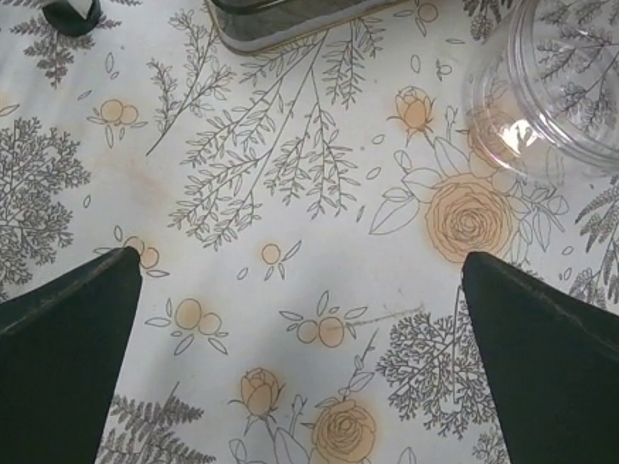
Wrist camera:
- Give me the direct distance from point (126, 2) to point (347, 153). (Unit: cm) Leave out the unit.
= 12.1
- Camera distance of point (234, 273) (cm)? Leave out the unit.
= 23.9
- If I'm looking through this camera, how far away is point (48, 106) (cm)? Leave out the unit.
= 23.8
- the depth at point (126, 2) (cm)? Leave out the unit.
= 24.3
- the depth at point (395, 2) (cm)? Leave out the unit.
= 24.9
- Work out how far point (231, 210) is from the camera's viewpoint. (Unit: cm) Leave out the unit.
= 24.1
- Give the depth of point (347, 153) relative to the camera. (Unit: cm) Leave out the unit.
= 24.5
- please estimate depth for point (92, 429)
(Unit: cm) Leave out the unit.
= 12.2
